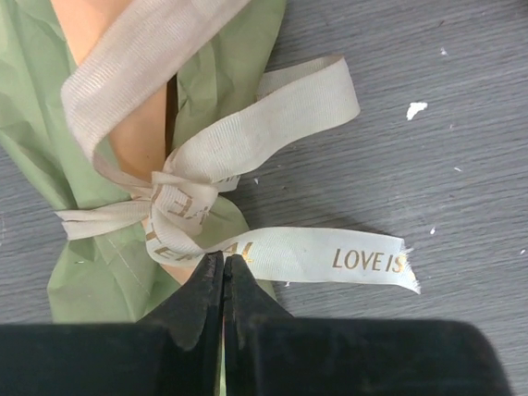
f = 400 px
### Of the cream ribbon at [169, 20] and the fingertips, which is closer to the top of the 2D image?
The cream ribbon at [169, 20].

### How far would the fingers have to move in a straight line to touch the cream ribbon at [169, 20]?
Roughly 8.4cm.

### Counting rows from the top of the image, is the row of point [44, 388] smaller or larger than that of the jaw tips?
Larger.

